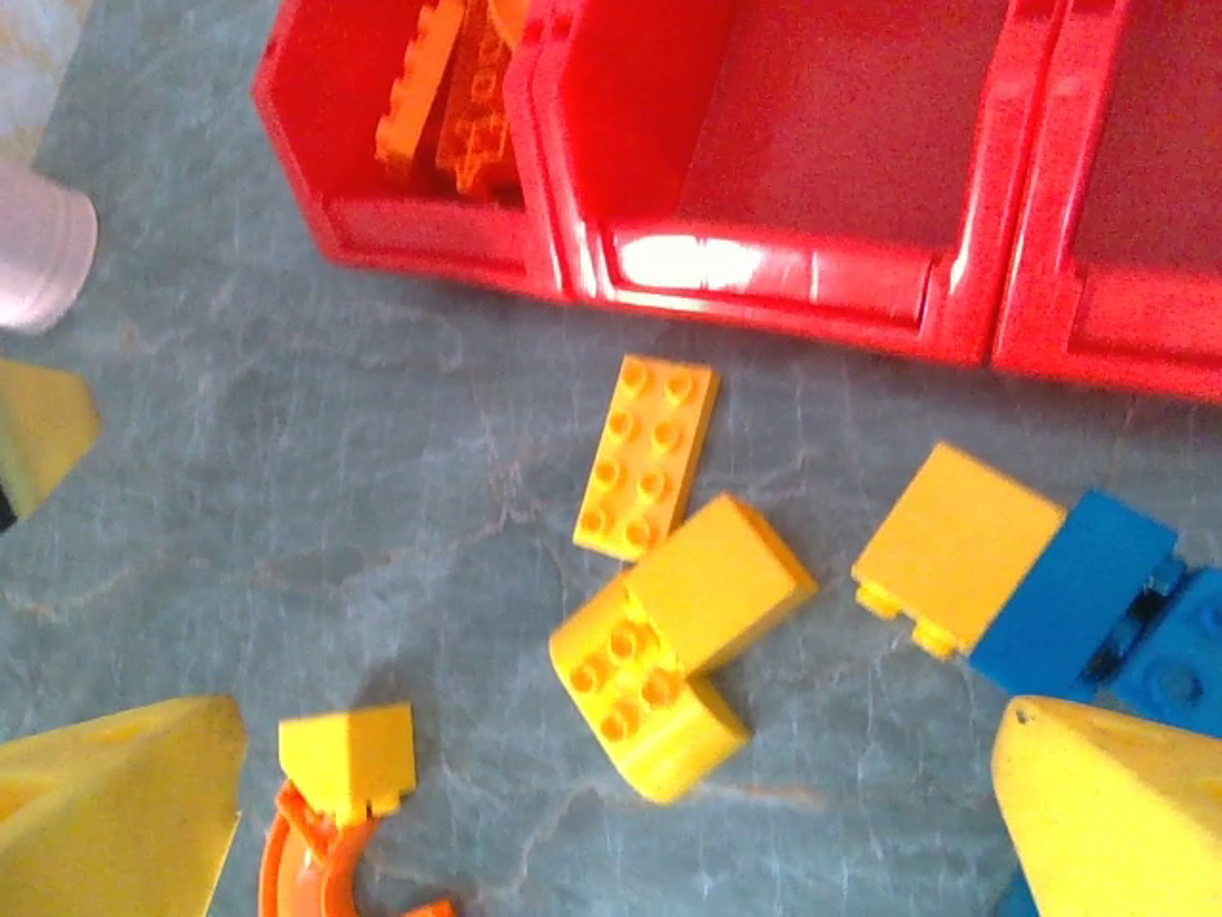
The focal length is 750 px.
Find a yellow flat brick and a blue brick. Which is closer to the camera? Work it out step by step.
Yellow flat brick: at (648, 461), depth ≈ 23.6 cm
Blue brick: at (1074, 591), depth ≈ 16.1 cm
Depths: 16.1 < 23.6
Answer: blue brick
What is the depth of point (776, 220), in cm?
24.2
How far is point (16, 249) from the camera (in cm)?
39.6
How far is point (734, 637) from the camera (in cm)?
19.1
